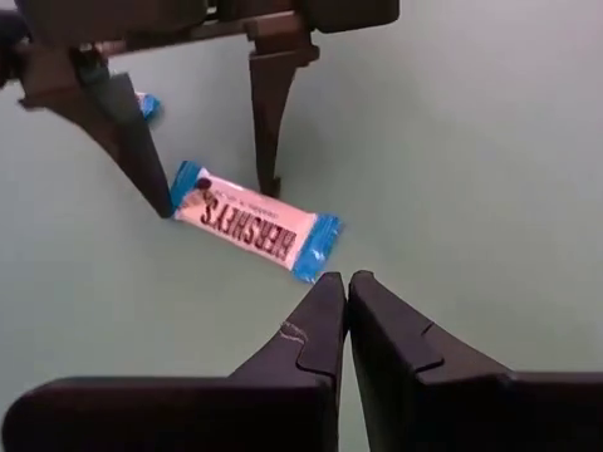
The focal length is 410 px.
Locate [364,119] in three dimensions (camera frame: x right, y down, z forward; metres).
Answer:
(0.035, -0.059, 0.225)

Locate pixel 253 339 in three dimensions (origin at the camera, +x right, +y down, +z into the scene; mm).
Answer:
(-23, 54, 193)

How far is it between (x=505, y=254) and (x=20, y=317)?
0.253 metres

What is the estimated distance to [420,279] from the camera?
0.187 metres

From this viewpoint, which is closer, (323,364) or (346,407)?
(323,364)

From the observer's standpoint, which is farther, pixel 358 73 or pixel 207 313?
pixel 358 73

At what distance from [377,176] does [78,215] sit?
175 millimetres

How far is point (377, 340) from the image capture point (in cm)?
7.6

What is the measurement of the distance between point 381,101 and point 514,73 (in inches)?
2.82

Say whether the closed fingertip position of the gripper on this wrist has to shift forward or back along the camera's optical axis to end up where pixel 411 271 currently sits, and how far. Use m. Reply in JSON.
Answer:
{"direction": "forward", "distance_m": 0.080}

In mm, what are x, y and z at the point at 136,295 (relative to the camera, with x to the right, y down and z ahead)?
(-86, 36, 215)

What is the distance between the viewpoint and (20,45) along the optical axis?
0.162 m

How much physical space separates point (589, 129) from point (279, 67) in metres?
0.153

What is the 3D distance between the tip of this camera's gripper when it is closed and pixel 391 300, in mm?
24

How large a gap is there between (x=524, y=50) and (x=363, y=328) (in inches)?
8.17

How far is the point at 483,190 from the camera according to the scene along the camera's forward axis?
0.639ft

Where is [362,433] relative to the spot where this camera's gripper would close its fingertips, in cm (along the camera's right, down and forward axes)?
(1.2, 7.2, 6.7)

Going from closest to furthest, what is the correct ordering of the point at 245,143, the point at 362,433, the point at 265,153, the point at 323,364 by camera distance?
the point at 323,364 < the point at 362,433 < the point at 265,153 < the point at 245,143

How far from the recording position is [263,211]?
212mm

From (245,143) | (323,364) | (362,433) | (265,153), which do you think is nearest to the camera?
(323,364)

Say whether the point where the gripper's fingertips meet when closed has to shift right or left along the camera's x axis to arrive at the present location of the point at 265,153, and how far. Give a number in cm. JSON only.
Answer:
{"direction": "left", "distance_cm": 3.1}

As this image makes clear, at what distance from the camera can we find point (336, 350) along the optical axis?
65mm

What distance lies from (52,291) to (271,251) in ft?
0.416

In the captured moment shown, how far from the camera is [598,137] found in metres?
0.191

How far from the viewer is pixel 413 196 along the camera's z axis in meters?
0.202

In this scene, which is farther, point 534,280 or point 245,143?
point 245,143

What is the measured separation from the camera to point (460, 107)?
0.702 feet
